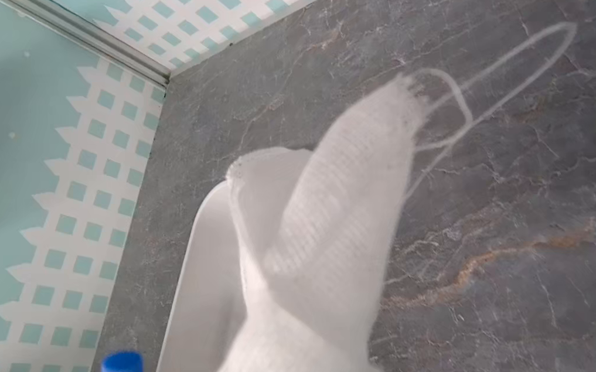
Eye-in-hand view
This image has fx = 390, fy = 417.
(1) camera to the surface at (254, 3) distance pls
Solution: 0.598 meters.
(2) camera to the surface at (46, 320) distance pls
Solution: 0.664 meters.
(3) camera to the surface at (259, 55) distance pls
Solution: 0.563 meters.
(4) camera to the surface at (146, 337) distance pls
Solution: 0.549 meters.
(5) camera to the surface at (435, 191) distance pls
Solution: 0.322 meters.
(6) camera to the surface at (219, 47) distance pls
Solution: 0.675 meters.
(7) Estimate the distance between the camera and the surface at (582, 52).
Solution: 0.282 meters.
